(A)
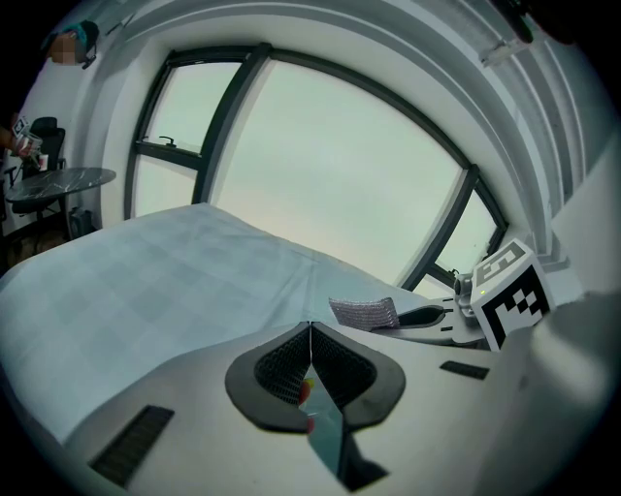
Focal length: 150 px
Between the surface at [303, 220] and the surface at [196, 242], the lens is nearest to the surface at [196, 242].
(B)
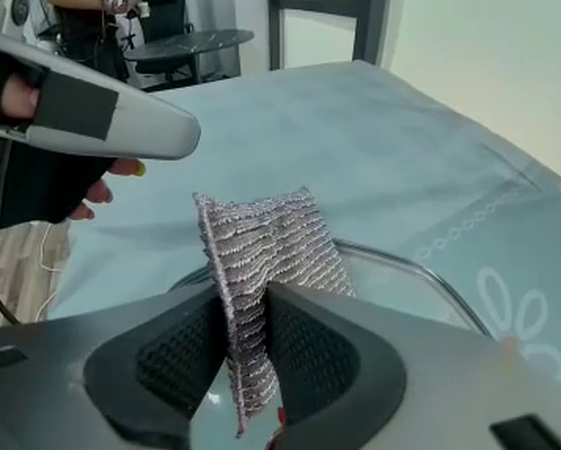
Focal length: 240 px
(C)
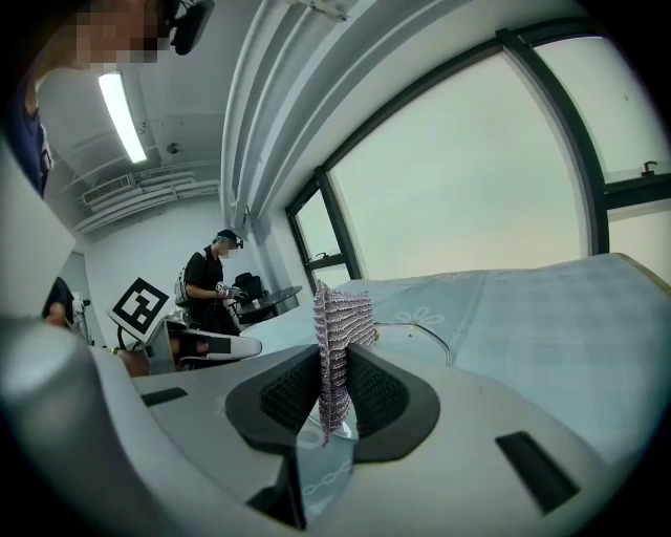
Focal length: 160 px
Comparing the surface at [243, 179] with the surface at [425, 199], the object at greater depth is the surface at [243, 179].
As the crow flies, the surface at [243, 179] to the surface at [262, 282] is 72.5 in.
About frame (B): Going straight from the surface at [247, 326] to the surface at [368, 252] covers 6.4 in.
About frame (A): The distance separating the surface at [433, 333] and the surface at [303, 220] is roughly 35.9 in.
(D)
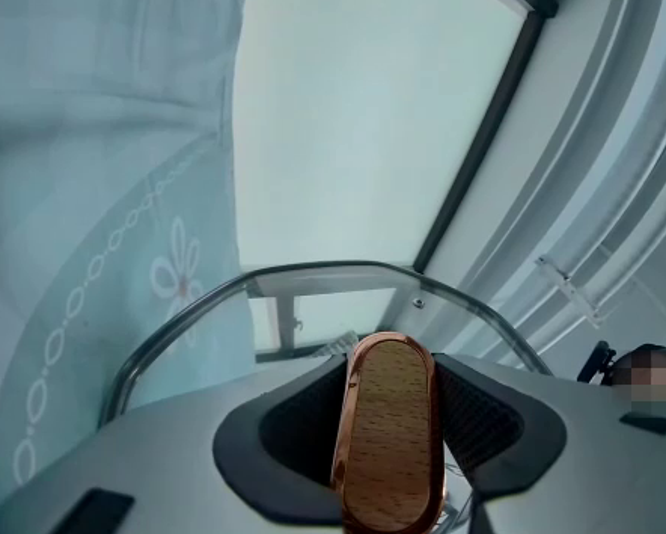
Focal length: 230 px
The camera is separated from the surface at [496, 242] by 37.7 in.
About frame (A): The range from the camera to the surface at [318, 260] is 22.7 in.
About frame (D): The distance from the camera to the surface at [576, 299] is 25.8 in.
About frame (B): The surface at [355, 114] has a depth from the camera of 15.6 in.
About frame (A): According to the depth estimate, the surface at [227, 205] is 36.4 in from the camera.
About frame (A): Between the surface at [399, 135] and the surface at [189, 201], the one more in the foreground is the surface at [399, 135].
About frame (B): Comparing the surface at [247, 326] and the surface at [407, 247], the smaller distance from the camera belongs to the surface at [247, 326].
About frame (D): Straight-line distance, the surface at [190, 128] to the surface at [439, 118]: 38.6 in.
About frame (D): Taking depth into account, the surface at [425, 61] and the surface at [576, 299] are 48.8 in apart.
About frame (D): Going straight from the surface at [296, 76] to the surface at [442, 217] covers 40.4 in.
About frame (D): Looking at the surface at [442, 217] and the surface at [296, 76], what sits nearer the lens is the surface at [296, 76].
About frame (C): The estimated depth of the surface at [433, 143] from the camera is 27.3 in.
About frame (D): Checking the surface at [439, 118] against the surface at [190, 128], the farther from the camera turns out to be the surface at [439, 118].
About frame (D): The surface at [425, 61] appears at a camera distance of 24.3 in.
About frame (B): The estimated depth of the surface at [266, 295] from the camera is 4.2 in.
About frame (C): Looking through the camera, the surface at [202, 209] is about 90.2 in away.
